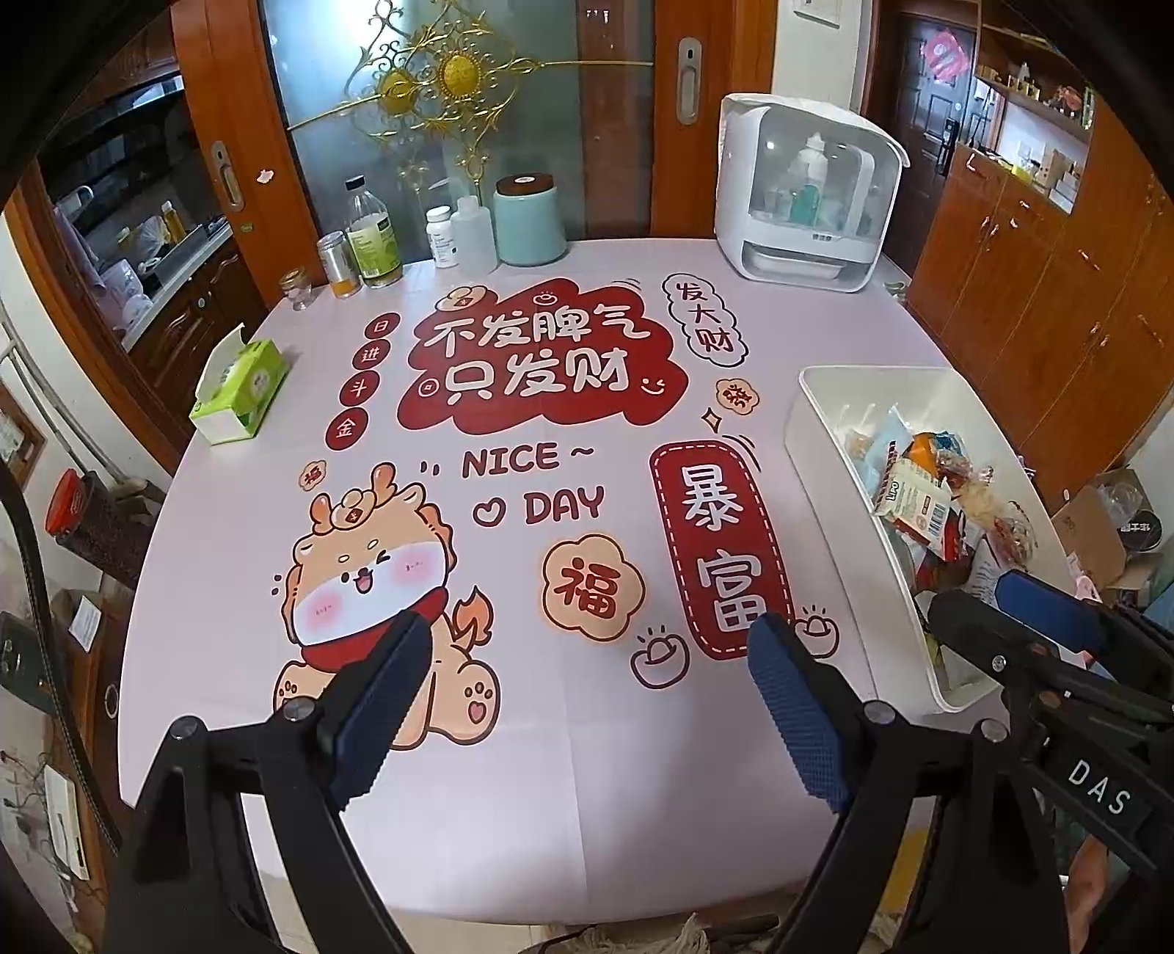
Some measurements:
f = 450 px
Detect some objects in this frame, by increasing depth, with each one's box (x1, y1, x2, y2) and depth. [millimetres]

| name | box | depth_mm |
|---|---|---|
| snack packet | [930, 503, 968, 564] | 250 |
| snack packet | [875, 458, 951, 550] | 266 |
| snack packet | [903, 432, 941, 481] | 308 |
| snack packet | [933, 448, 993, 490] | 318 |
| snack packet | [856, 407, 913, 500] | 346 |
| snack packet | [931, 432, 966, 457] | 367 |
| white plastic bin | [785, 366, 1074, 718] | 394 |
| snack packet | [844, 429, 874, 462] | 408 |
| green tissue pack | [189, 325, 289, 445] | 426 |
| green labeled bottle | [346, 175, 403, 287] | 556 |
| teal canister | [495, 172, 566, 266] | 578 |
| glass jar | [279, 266, 313, 311] | 598 |

